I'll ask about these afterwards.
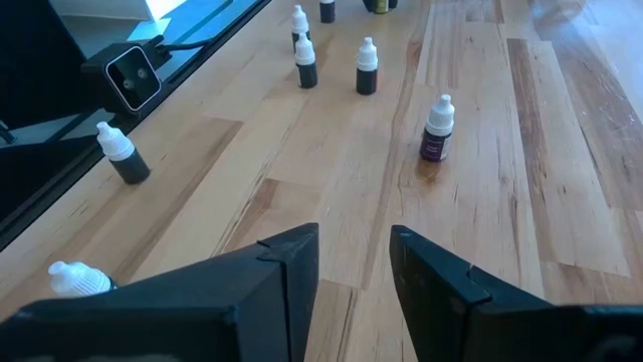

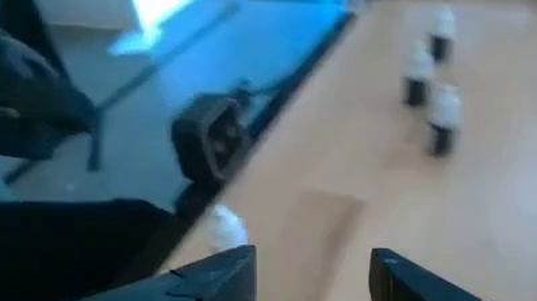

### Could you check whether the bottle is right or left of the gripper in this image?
right

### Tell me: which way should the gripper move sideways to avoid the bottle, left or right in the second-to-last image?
right

